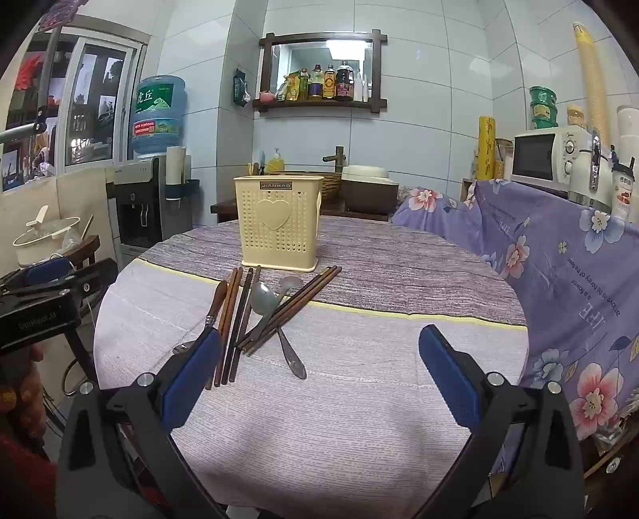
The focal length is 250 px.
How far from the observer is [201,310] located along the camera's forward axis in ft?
0.951

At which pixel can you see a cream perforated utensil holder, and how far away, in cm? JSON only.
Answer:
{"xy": [280, 224], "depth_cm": 39.0}

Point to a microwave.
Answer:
[547, 158]

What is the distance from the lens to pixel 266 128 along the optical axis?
4.353ft

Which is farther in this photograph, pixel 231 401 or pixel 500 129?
pixel 500 129

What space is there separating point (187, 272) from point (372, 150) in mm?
1219

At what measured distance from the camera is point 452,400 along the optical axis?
0.227ft

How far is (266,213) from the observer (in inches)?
15.18

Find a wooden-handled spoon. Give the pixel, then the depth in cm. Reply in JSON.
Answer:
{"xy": [216, 302], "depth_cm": 30.1}

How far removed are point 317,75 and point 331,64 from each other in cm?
15.5

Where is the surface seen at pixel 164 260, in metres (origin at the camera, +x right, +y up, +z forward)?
(-0.319, -0.005, 0.431)

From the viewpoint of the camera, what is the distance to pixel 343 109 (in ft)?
4.005

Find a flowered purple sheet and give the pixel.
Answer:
(559,288)

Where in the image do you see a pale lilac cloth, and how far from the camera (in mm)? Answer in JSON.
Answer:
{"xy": [320, 419], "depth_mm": 158}

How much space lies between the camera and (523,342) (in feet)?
0.730

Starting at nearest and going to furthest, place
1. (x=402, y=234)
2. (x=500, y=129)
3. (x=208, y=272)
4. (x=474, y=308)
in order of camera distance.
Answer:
(x=474, y=308), (x=208, y=272), (x=402, y=234), (x=500, y=129)

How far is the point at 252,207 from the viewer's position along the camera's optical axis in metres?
0.386

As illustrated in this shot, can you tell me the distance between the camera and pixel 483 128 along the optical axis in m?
0.934

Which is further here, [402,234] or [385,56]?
[385,56]

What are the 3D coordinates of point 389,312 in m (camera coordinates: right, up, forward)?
(0.090, -0.071, 0.306)

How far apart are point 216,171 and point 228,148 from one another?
164 mm

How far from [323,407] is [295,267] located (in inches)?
10.69
